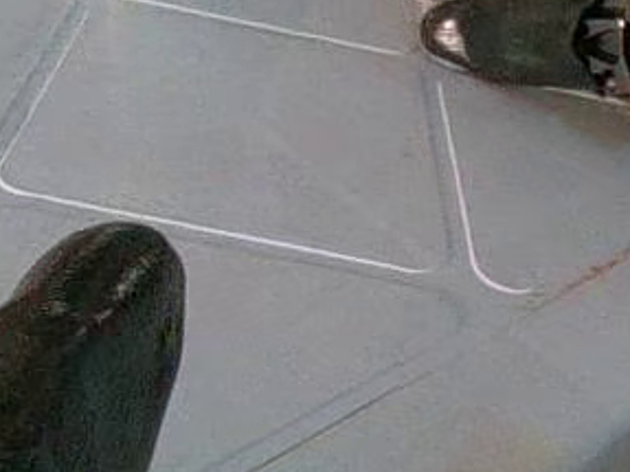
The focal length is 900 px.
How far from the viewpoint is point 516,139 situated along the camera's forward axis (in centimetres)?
24.2

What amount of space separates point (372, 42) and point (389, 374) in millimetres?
143

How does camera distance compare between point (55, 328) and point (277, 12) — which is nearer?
point (55, 328)

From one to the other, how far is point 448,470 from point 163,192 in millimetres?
93

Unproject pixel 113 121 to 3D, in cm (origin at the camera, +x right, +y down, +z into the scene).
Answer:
(-5.0, -2.9, 22.6)

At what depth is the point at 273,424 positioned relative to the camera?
156mm

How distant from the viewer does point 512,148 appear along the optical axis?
0.782 ft

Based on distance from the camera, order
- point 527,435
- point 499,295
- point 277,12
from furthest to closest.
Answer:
point 277,12, point 499,295, point 527,435

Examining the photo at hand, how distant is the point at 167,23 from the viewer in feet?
0.905

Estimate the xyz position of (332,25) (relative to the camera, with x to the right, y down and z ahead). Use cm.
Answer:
(0.6, -6.9, 28.8)

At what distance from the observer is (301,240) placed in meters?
0.197

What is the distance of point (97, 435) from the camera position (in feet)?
0.255

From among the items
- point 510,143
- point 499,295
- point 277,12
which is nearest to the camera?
point 499,295

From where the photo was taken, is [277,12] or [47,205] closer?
[47,205]

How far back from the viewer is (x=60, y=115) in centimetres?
22.7

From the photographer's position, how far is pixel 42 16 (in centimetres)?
27.0

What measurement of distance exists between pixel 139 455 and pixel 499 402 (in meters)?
0.092

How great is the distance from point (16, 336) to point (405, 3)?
0.259 metres

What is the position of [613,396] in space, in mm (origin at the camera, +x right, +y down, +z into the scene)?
(58, 31, 169)

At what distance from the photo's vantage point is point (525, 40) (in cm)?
25.1

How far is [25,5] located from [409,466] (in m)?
0.194

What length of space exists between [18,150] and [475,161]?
4.40 inches

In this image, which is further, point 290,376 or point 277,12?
point 277,12
